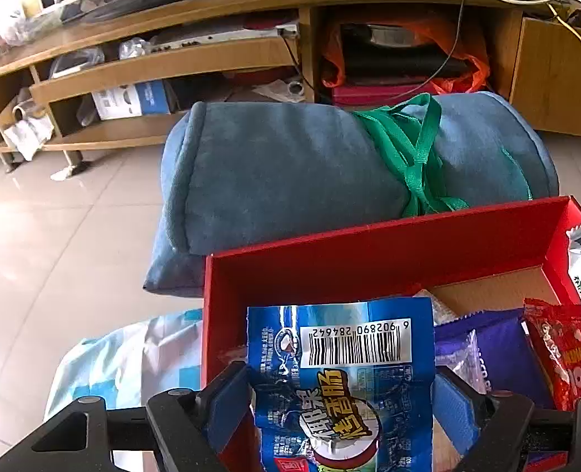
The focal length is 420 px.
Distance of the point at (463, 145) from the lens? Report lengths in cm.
36.2 cm.

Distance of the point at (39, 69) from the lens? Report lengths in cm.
87.2 cm.

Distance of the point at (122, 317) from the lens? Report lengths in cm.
71.1 cm.

